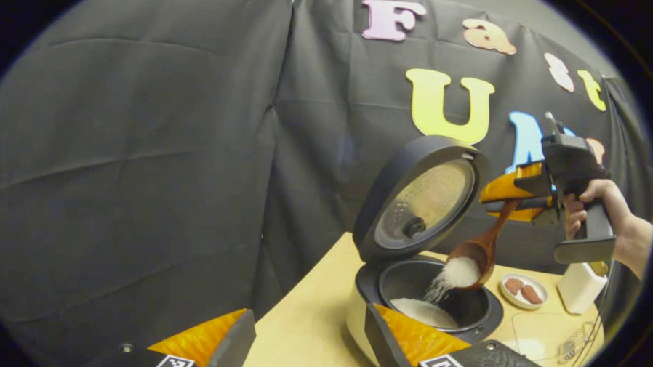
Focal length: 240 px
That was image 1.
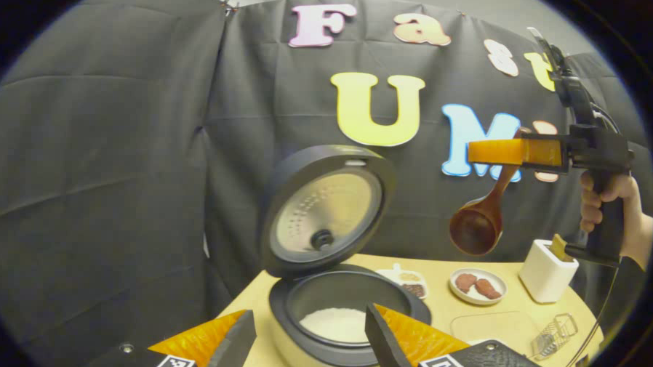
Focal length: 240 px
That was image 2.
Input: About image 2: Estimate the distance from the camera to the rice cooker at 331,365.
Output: 8.5 inches
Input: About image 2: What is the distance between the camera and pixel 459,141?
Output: 32.2 inches
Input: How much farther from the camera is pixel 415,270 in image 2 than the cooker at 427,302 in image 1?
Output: 13.1 inches
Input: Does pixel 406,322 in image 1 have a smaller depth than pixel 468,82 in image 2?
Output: yes
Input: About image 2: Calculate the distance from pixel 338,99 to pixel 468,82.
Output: 23.0 inches
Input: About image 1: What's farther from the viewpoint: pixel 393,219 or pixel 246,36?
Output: pixel 246,36
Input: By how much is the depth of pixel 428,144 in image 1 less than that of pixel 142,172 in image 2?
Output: 12.7 inches
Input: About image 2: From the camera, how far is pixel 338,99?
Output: 34.5 inches
